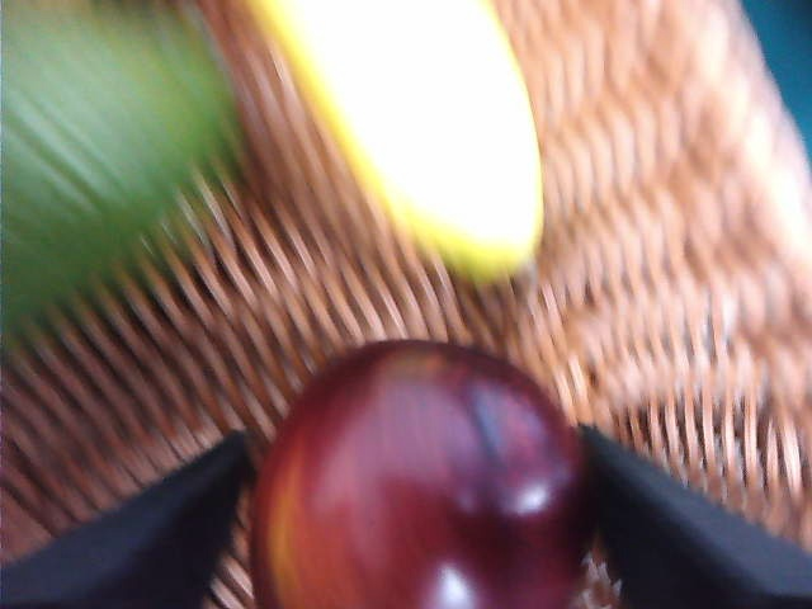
Which of the two gets the larger horizontal pixel coordinate, the plum seen at (418, 482) or the green fruit seen at (89, 154)?

the plum

Someone behind the camera has a finger on the plum seen at (418, 482). Should I tell them to slide it left or right to reach the green fruit seen at (89, 154)?

left

